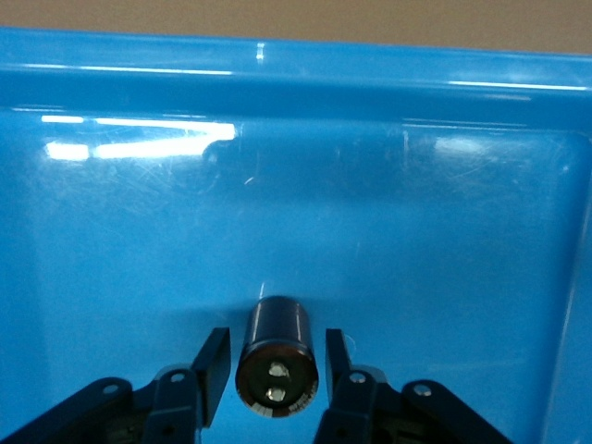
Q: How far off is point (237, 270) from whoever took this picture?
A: From the lens, point (237, 270) is about 6.5 inches away.
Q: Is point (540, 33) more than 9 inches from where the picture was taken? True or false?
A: false
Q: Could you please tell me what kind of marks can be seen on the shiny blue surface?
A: Fine, light scratches
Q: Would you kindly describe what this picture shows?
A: A dark cylindrical component with two metal terminals sits between the open black jaws of a gripper in a shiny, scratched blue tray, with a plain brown surface beyond it.
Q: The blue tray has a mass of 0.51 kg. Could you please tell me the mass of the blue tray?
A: The mass of the blue tray is 0.51 kg.
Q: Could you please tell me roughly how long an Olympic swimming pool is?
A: An Olympic swimming pool is 50 metres long.
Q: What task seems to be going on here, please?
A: A gripper seems to be about to pick up a dark cylindrical component from a blue tray.
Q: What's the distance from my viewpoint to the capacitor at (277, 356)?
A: The depth of the capacitor at (277, 356) is 5.0 inches.
